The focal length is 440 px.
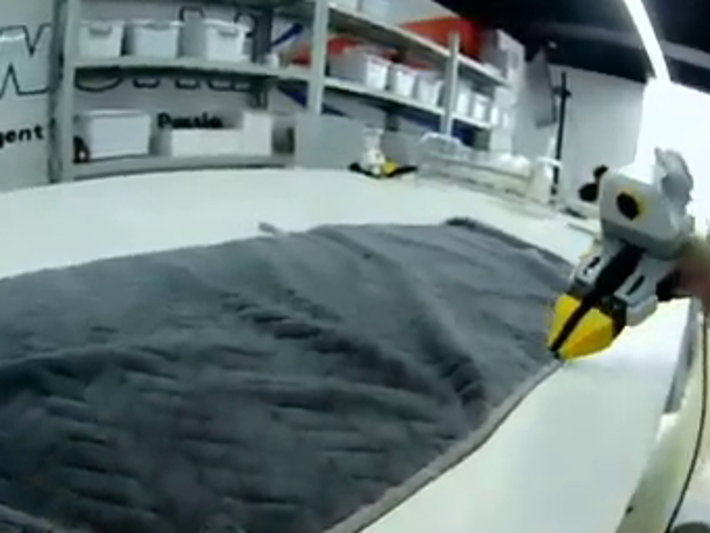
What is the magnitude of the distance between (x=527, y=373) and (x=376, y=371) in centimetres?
10.3

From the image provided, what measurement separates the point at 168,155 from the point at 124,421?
243.5 centimetres

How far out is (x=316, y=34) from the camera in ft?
8.332

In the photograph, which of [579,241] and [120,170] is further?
[120,170]

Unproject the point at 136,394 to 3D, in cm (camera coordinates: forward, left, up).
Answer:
(18.0, 10.0, -5.7)

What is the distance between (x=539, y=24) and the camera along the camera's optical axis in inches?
173.75

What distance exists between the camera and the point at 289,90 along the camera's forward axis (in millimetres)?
3182

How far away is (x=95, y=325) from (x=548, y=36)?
19.852ft

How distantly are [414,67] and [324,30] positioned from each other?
164.9cm

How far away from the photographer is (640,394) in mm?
278

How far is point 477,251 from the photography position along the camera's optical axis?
0.554 m

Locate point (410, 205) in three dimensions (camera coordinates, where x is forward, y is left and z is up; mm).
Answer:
(890, -113, 124)

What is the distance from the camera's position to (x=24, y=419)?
145 millimetres

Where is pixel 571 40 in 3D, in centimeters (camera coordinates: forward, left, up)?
(463.9, -282.5, 297.0)

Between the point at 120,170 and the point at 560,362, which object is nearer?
the point at 560,362

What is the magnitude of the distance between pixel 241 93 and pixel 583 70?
4.613 metres

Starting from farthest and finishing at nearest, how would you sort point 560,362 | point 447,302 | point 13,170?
point 13,170, point 447,302, point 560,362

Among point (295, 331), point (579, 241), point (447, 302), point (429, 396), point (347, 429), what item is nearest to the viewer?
point (347, 429)

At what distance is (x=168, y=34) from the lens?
2.048 m

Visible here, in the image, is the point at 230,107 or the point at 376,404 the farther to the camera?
the point at 230,107

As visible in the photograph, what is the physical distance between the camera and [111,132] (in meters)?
2.067

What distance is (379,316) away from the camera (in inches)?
12.02
